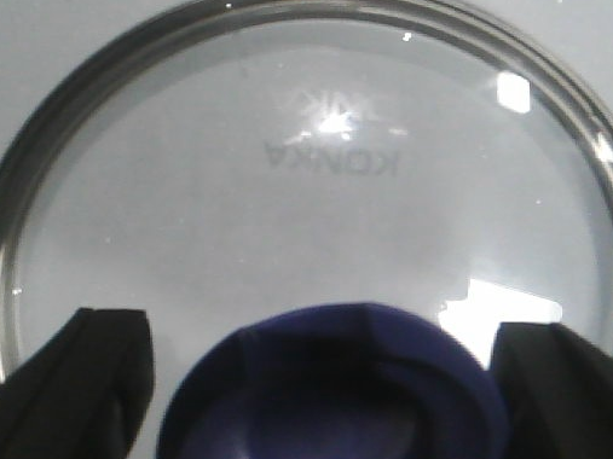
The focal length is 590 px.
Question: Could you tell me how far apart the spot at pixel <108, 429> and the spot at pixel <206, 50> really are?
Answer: I get 9.6 cm.

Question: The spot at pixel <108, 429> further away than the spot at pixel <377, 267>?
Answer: No

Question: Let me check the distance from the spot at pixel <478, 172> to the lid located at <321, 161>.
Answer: About 4.2 cm apart.

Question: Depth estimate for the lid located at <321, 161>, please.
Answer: That's 15.4 cm.

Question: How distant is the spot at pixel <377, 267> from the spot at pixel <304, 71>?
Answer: I'd say 5.5 cm.

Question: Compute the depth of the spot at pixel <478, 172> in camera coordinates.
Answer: 15.5 cm, roughly.

